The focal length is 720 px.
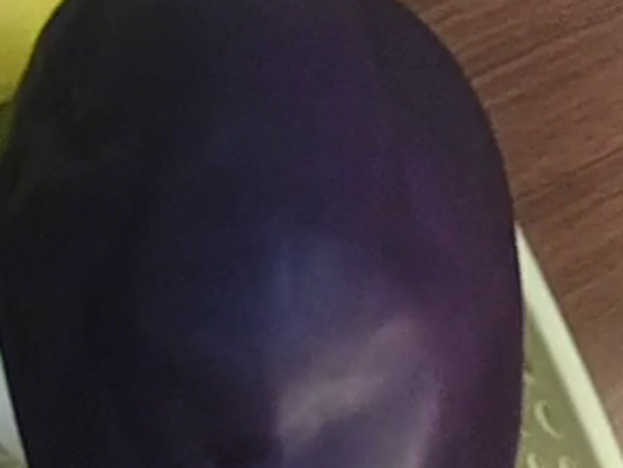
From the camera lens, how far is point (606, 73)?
26.1 cm

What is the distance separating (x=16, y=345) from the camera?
0.248 feet

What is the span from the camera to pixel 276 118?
0.222ft

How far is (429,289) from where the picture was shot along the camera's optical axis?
68 millimetres

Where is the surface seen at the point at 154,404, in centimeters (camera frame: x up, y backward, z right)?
(-1.6, -6.4, -1.5)

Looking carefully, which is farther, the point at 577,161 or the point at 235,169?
the point at 577,161

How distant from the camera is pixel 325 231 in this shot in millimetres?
65

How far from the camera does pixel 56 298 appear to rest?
0.07m

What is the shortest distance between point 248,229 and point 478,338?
27 mm

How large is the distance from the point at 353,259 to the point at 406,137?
0.051 ft

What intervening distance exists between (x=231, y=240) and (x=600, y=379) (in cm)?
21.0

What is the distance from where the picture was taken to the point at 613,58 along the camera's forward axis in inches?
10.36

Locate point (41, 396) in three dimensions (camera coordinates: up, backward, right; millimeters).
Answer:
(-18, -73, -29)

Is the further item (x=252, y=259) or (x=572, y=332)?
(x=572, y=332)

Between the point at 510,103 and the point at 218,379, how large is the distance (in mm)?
213

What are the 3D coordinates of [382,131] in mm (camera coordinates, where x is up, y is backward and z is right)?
(10, -71, 7)

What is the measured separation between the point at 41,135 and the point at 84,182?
0.01 metres

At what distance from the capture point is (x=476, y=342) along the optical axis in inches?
2.81

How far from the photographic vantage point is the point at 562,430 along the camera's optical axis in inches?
6.04
